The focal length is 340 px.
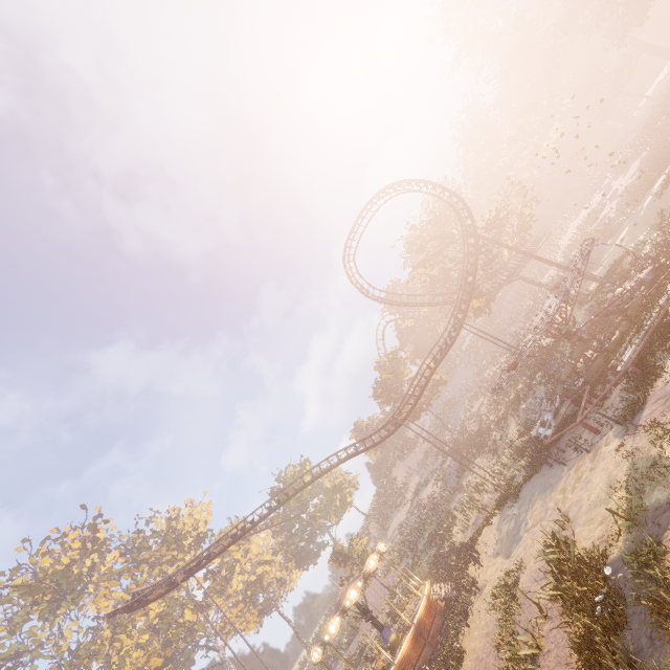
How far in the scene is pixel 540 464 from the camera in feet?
62.5

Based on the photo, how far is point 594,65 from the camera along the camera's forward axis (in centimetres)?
5562

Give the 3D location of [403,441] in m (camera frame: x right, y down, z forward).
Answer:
(15.99, 24.78, 78.12)

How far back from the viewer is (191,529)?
181 feet

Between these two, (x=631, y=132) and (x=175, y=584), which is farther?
(x=631, y=132)

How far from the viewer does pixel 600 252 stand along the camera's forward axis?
37469mm

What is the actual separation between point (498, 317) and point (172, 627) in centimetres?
7544

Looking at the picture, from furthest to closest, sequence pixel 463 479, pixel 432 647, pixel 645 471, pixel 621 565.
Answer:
pixel 463 479 → pixel 432 647 → pixel 645 471 → pixel 621 565

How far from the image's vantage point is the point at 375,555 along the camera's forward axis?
70.6 feet

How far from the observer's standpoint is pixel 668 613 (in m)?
6.34

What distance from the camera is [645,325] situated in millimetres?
13180

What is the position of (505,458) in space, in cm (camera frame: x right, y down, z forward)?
(1459, 1055, 2873)

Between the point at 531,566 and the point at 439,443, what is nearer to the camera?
the point at 531,566

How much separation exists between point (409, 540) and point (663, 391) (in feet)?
125

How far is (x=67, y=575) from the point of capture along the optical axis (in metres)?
43.3

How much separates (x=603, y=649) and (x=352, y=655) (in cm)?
3610

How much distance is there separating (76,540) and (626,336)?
67550 mm

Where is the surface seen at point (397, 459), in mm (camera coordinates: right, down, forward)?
(13922, 27727, 74875)

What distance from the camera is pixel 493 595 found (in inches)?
560

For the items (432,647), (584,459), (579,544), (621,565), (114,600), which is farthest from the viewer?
(114,600)

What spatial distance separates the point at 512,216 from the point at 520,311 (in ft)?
76.4

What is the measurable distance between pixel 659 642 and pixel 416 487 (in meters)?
51.3

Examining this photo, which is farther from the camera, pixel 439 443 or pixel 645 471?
pixel 439 443
